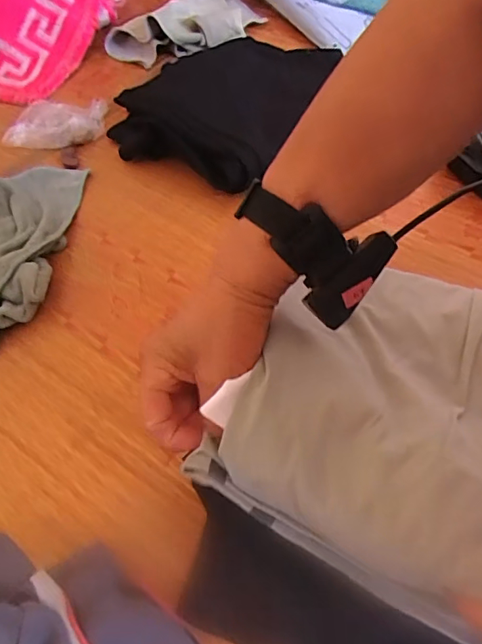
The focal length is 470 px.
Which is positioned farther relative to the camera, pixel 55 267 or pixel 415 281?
pixel 55 267

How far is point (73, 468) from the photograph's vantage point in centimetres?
38.7

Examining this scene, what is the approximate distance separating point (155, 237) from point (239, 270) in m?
0.270

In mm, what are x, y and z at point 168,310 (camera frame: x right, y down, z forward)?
(-73, -12, 472)

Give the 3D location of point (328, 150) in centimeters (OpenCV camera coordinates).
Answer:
(4.7, -9.2, 25.3)

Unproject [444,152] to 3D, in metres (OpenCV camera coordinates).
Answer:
(0.113, -0.094, 0.263)

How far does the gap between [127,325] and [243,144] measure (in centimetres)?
28.1

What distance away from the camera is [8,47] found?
73.7 cm

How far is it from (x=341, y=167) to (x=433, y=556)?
22.0 centimetres

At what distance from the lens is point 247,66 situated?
69.1cm

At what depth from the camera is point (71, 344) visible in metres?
0.454

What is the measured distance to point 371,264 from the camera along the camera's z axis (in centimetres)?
31.1

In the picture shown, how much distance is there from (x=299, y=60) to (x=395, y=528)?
668 millimetres

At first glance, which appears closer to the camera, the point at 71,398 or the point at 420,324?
the point at 420,324

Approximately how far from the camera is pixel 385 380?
33.7cm

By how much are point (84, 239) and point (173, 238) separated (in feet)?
0.336

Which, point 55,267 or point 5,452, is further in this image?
point 55,267

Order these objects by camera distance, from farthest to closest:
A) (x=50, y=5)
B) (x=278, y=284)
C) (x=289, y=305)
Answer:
(x=50, y=5) > (x=289, y=305) > (x=278, y=284)

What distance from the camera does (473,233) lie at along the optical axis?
511 millimetres

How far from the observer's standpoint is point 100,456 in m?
0.392

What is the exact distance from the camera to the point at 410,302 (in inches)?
15.13

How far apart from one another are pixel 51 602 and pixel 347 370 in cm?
22.9

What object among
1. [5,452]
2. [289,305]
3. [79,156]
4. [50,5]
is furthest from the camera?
[50,5]
